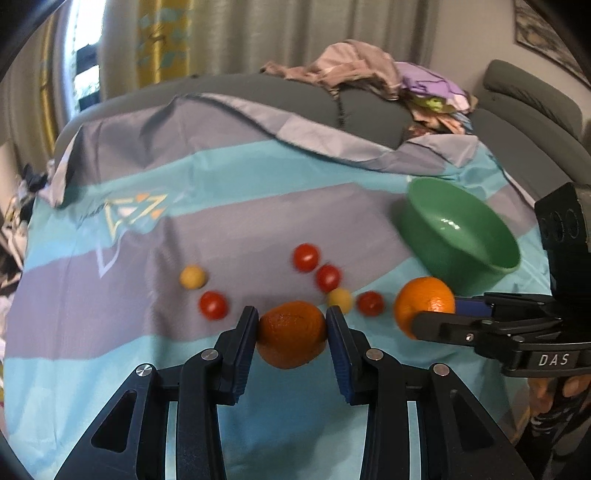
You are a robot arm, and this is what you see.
the surface at (403, 127) depth value	56 centimeters
dist the surface at (191, 264) to the surface at (453, 254)	29 centimeters
farther object (the surface at (453, 254) | the surface at (191, 264))	the surface at (191, 264)
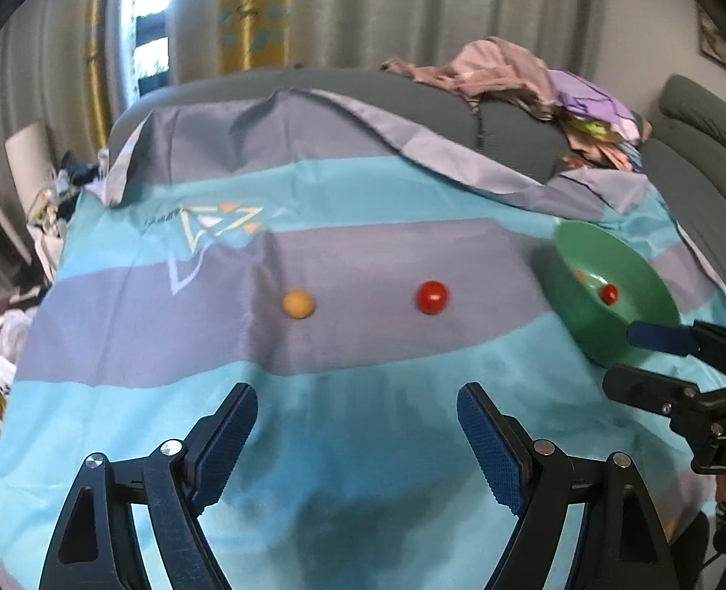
the surface at (343, 395) depth value	22 centimeters
dist the surface at (403, 360) to the surface at (212, 287)	19 centimeters
farther object (the surface at (403, 360) | the surface at (399, 306))	the surface at (399, 306)
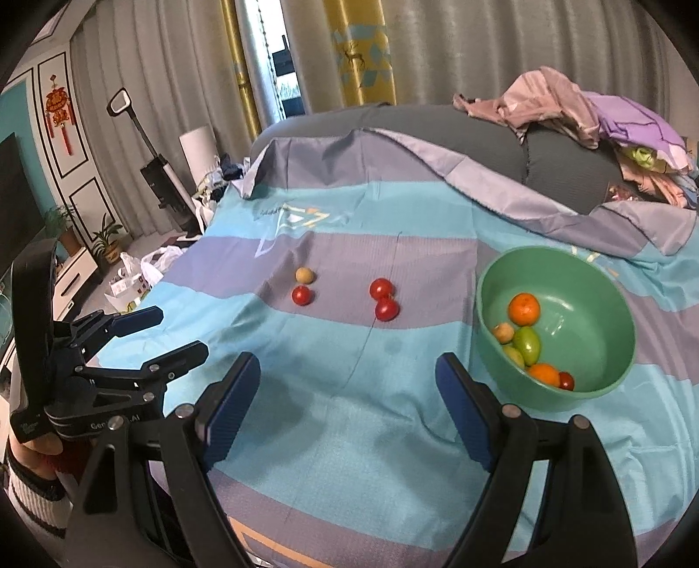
the surface at (366, 467) depth value	20 centimeters
dist the surface at (321, 223) to the surface at (547, 312)	44 centimeters
farther object (the surface at (233, 259) | the surface at (323, 176))	the surface at (323, 176)
